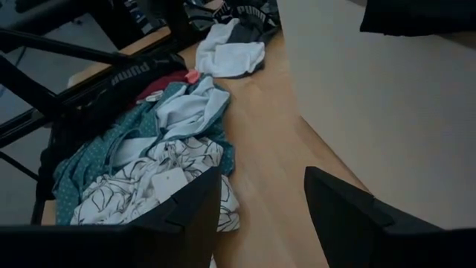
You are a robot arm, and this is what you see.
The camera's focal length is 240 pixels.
- the black garment at <85, 125> left/right of gripper: Left
- fingertip-to-soft white cloth garment at <187, 112> distance: 10.3 inches
- forward end effector travel left to the black garment at <85, 125>: 10.9 inches
